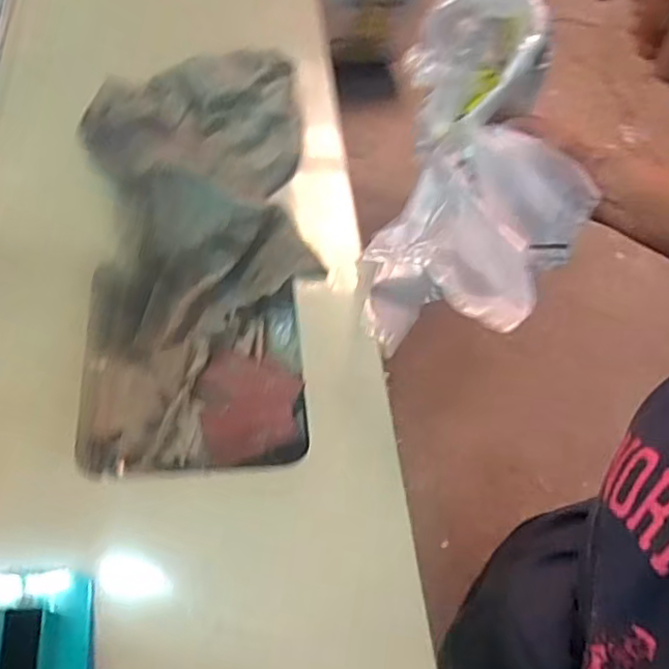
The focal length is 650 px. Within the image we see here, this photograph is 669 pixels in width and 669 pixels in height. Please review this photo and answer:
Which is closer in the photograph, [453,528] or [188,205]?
[188,205]

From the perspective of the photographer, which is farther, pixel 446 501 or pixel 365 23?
pixel 365 23

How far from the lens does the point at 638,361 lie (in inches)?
58.89

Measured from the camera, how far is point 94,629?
0.367 metres

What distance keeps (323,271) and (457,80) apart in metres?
0.203

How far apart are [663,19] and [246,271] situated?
6.272 feet

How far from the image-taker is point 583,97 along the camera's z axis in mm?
2110

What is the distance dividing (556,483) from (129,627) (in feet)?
4.163

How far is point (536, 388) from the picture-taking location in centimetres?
155.0

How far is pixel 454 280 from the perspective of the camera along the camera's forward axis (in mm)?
429

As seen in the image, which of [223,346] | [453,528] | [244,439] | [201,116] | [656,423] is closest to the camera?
[656,423]

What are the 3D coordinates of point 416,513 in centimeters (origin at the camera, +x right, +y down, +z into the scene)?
(18.3, 40.2, 145.9)

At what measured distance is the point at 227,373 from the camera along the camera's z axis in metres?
0.498

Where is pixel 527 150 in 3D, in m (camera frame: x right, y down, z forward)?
(0.155, -0.148, 0.540)

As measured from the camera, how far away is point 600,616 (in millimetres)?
309

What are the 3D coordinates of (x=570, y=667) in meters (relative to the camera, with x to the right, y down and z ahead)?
(0.141, 0.200, 0.391)

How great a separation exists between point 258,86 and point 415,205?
18.5cm

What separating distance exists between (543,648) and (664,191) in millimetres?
347

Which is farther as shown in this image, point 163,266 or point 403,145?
point 403,145

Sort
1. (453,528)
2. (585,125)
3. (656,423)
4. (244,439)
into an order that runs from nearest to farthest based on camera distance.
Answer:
(656,423) < (244,439) < (453,528) < (585,125)

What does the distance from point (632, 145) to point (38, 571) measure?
1976 millimetres

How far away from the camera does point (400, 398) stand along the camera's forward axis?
1592mm

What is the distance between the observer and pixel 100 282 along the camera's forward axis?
51.2 centimetres
